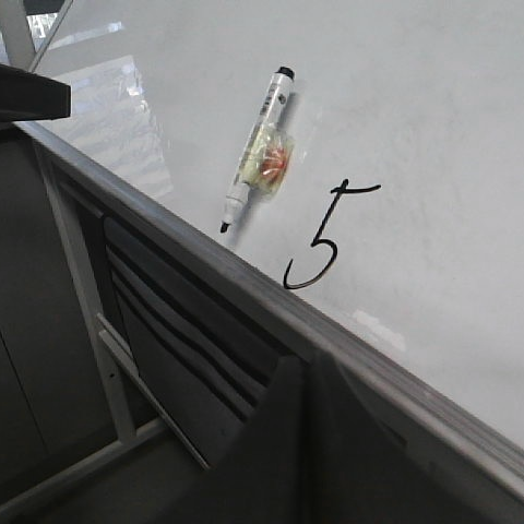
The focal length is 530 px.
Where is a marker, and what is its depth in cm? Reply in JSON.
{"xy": [264, 135], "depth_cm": 38.6}
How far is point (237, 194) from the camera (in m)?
0.380
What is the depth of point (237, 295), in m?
0.387
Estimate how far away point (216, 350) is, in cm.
55.9
